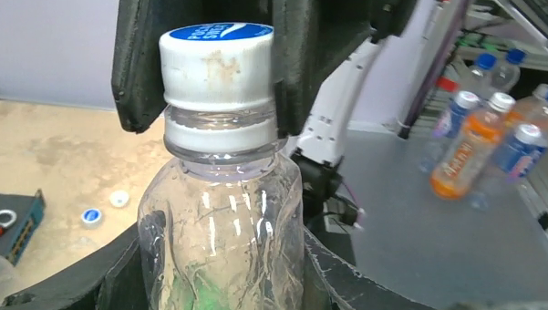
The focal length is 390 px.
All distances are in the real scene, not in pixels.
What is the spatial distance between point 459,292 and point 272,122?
662mm

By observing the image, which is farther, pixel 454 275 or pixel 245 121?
pixel 454 275

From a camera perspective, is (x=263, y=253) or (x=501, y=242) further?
(x=501, y=242)

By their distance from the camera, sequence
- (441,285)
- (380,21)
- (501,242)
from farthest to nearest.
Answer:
(501,242) → (441,285) → (380,21)

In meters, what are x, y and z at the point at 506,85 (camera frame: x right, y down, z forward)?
(0.446, -0.134, 0.789)

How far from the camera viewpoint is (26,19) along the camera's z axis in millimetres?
763

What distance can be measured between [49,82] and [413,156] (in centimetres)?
83.3

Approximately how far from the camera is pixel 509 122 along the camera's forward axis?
28.23 inches

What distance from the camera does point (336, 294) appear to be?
7.7 cm

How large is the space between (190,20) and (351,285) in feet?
0.265

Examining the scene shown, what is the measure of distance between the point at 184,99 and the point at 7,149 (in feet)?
2.601

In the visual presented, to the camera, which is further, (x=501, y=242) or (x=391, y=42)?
(x=391, y=42)

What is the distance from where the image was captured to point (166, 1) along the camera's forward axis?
9.4 cm

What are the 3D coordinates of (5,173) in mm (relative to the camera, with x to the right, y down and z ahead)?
(-483, 33, 668)

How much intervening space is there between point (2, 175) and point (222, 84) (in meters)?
0.752

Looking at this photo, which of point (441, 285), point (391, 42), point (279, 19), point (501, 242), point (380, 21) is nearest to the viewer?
point (279, 19)

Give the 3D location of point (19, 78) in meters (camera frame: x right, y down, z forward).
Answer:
(-0.579, -0.173, 0.847)

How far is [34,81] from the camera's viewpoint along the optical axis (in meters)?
0.852

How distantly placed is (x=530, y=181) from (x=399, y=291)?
1.511ft

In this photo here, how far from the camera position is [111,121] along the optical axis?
820 millimetres

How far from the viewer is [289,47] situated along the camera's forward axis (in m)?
0.080

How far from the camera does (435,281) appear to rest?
652 millimetres

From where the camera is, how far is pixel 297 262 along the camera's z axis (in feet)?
0.341
